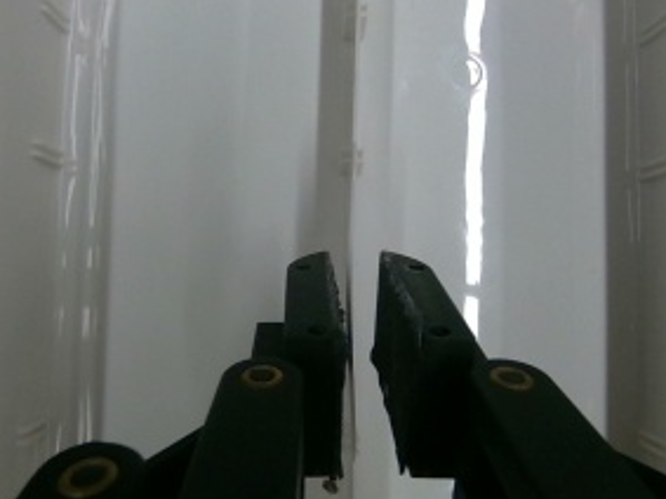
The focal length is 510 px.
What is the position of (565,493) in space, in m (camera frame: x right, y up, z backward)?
(0.026, -0.027, -0.057)

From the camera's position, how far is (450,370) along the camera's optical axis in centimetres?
8.4

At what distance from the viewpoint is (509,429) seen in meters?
0.07

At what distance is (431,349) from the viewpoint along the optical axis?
83 millimetres

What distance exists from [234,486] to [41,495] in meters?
0.02

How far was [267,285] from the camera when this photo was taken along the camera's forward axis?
22.8 centimetres

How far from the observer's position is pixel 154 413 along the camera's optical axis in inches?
8.47

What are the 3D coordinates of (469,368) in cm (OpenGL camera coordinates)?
(2.2, -1.9, -8.3)

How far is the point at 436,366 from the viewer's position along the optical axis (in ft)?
0.27

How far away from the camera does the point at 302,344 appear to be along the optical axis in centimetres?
8.6

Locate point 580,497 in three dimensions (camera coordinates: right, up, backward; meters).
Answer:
(0.027, -0.027, -0.057)

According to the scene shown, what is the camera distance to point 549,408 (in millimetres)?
72

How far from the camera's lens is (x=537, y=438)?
66 millimetres
